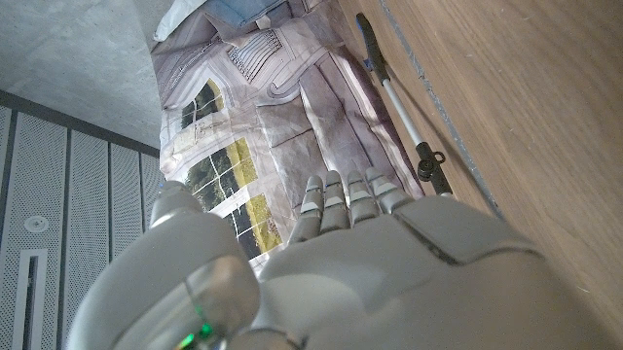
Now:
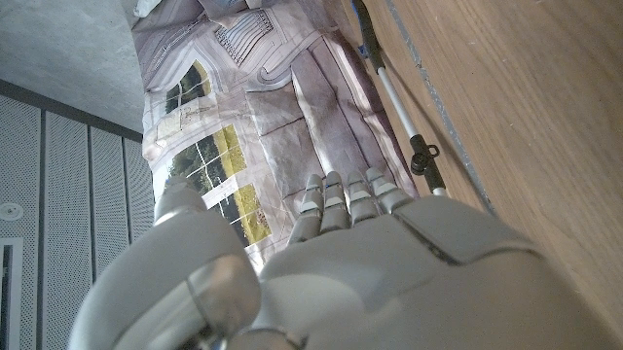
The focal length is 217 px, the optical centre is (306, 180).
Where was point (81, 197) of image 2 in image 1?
[102, 211]
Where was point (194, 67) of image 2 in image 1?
[207, 85]
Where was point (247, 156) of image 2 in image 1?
[258, 167]
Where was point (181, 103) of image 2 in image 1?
[196, 119]
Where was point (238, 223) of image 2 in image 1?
[250, 232]
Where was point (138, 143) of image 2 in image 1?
[154, 158]
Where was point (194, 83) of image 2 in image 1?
[208, 99]
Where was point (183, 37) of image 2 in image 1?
[198, 58]
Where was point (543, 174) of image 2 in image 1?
[544, 176]
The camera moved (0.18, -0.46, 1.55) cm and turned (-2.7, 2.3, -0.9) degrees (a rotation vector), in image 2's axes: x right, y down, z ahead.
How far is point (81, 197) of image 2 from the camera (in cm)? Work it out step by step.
Same point in image 1: (102, 211)
Lens distortion: small
Without the rotation = (102, 211) rotated by (2.7, -2.3, 0.9) degrees = (86, 198)
Parallax in x = 86 − 81 = 5 px, too small to triangulate
Depth by eye ≈ 116.4 cm
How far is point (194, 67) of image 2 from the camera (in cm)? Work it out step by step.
Same point in image 1: (207, 85)
Lens distortion: small, but non-square pixels can throw off triangulation
Depth by eye ≈ 82.2 cm
